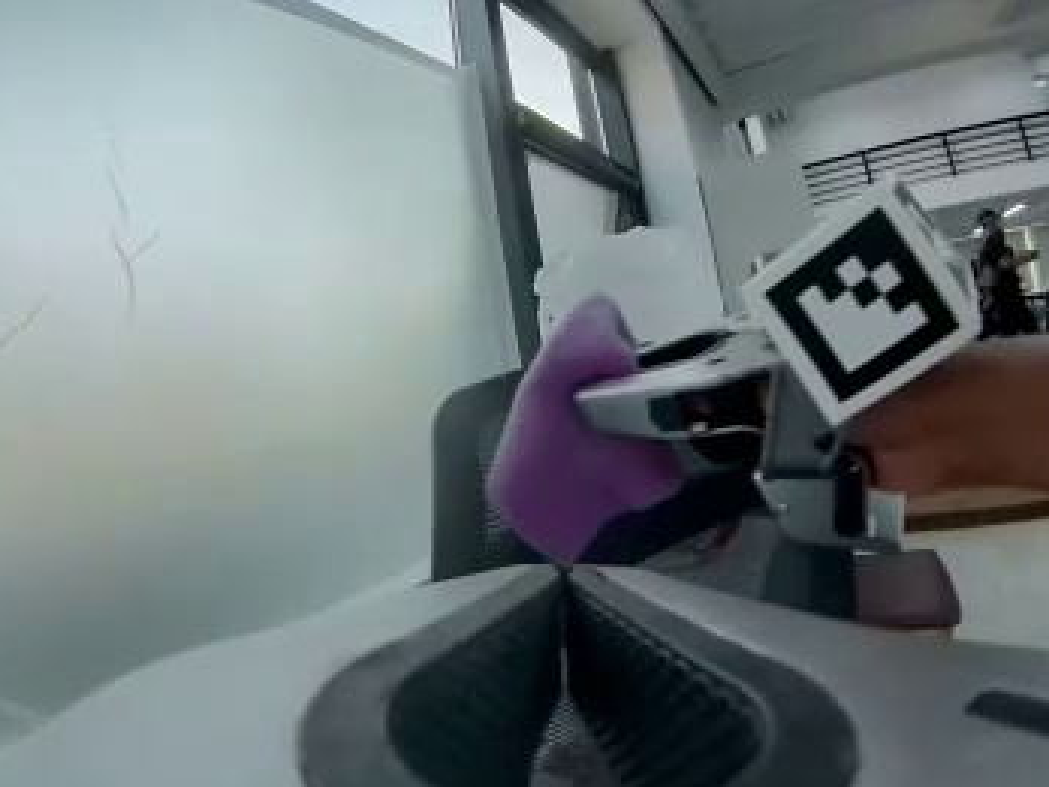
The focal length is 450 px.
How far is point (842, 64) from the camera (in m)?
2.395
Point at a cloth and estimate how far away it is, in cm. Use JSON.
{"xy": [559, 480], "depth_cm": 25.3}
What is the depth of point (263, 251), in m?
0.709
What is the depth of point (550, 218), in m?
1.533
